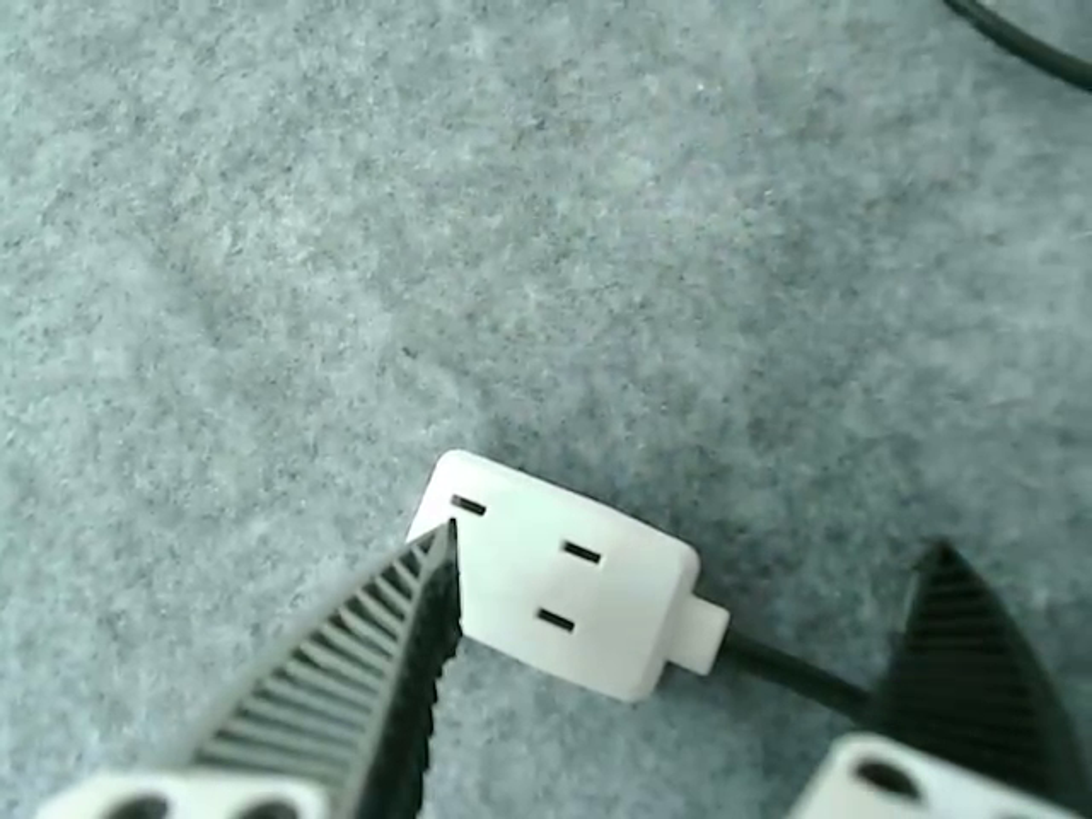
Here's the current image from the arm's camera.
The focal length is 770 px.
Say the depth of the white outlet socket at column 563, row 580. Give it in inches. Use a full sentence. Looking through the camera, the white outlet socket at column 563, row 580 is about 5.1 inches away.
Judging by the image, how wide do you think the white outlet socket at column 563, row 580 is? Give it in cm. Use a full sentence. A grasp on the white outlet socket at column 563, row 580 requires a jaw opening of about 2.9 centimetres.
